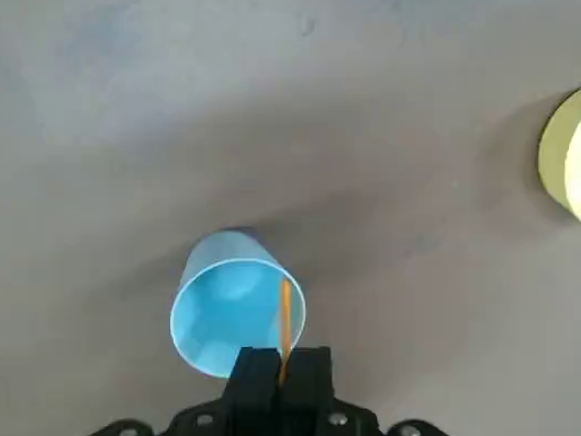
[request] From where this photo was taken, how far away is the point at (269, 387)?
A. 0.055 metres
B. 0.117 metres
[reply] B. 0.117 metres
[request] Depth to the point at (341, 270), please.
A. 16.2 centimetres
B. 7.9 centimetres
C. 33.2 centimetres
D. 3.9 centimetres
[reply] C. 33.2 centimetres
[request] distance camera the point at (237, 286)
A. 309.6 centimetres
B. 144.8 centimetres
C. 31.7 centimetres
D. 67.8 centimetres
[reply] C. 31.7 centimetres
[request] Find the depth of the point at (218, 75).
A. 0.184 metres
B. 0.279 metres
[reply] B. 0.279 metres
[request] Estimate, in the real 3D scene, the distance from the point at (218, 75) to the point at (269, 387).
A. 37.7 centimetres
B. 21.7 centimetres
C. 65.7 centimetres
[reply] B. 21.7 centimetres
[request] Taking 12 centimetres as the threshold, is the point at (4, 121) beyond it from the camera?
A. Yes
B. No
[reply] A. Yes
